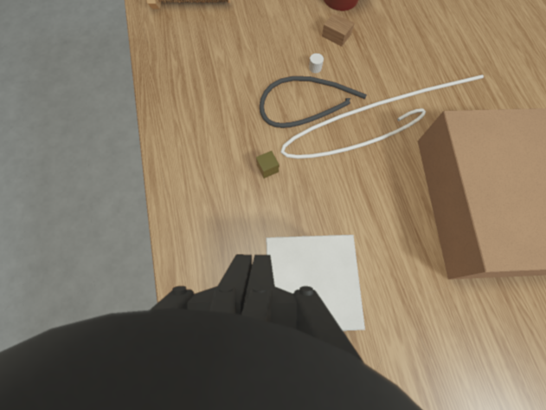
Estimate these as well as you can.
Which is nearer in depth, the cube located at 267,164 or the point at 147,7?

the cube located at 267,164

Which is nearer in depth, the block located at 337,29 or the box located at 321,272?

the box

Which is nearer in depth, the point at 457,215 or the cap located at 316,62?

the point at 457,215

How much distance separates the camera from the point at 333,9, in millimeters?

462 mm

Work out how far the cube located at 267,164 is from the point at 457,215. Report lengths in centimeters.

20.3 cm

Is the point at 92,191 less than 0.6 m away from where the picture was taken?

no

